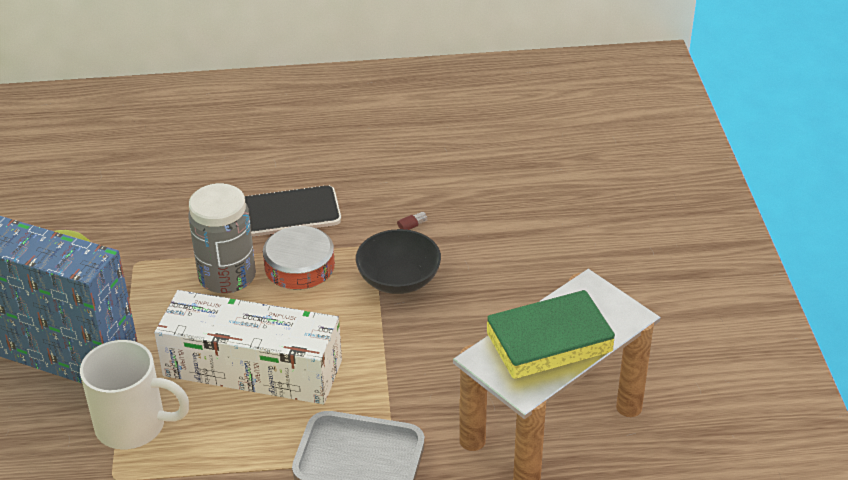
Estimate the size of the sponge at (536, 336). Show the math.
Physical size ≈ 11.4 cm
Opposite edges: (496, 348), (604, 318)
Size in pixels = sqrt((604 - 496)^2 + (348 - 318)^2) = 112 px
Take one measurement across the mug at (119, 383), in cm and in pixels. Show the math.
Physical size ≈ 11.4 cm
Opposite edges: (94, 348), (156, 435)
Size in pixels = sqrt((156 - 94)^2 + (435 - 348)^2) = 107 px
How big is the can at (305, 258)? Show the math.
Physical size ≈ 8.4 cm
Opposite edges: (263, 258), (334, 258)
Size in pixels = 334 - 263 = 71 px
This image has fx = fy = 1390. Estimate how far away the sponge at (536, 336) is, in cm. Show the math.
Distance from the camera = focal length * physical size / size in pixels = 1390 * 11.4 / 112 = 141.5 cm
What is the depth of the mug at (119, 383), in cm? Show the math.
Distance from the camera = focal length * physical size / size in pixels = 1390 * 11.4 / 107 = 148.1 cm
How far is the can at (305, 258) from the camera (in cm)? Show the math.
Distance from the camera = focal length * physical size / size in pixels = 1390 * 8.4 / 71 = 164.5 cm
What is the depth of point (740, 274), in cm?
167.0
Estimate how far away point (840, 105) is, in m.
3.068
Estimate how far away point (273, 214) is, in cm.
175.0
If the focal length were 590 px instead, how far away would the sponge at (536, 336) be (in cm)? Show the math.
Distance from the camera = focal length * physical size / size in pixels = 590 * 11.4 / 112 = 60.1 cm
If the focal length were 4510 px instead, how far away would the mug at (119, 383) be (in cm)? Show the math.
Distance from the camera = focal length * physical size / size in pixels = 4510 * 11.4 / 107 = 480.5 cm
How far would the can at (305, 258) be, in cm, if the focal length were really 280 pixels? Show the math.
Distance from the camera = focal length * physical size / size in pixels = 280 * 8.4 / 71 = 33.1 cm
